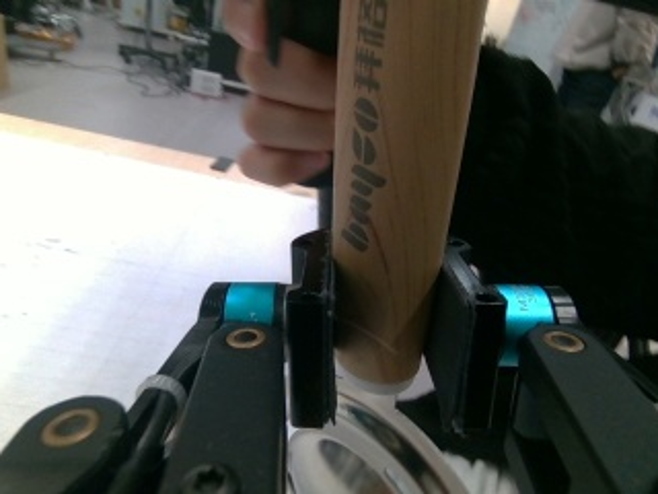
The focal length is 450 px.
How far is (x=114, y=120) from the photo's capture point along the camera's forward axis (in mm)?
2308

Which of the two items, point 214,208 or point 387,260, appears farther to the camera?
point 214,208

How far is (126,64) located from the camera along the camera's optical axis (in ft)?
10.863

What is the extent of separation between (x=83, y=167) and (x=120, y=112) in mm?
2256

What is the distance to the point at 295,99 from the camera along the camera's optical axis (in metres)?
0.156

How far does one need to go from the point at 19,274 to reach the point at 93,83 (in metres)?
2.965

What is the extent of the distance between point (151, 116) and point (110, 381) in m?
2.532

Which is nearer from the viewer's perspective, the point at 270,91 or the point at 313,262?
the point at 313,262

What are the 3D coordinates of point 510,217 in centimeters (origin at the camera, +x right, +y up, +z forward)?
(10.5, 1.7, 25.6)

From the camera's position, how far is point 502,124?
233mm

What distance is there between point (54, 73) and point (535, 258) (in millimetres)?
3309

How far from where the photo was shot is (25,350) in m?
0.254

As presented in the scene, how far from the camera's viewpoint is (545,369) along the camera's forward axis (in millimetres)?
64

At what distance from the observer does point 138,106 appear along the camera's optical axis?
2.596 m

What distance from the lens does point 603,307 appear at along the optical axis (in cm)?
28.5

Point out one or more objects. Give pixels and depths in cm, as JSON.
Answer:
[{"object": "wooden handle", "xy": [397, 175], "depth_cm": 7.8}]

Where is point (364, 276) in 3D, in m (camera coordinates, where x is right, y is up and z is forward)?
(0.007, -0.006, 0.088)

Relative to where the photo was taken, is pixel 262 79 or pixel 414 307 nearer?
pixel 414 307
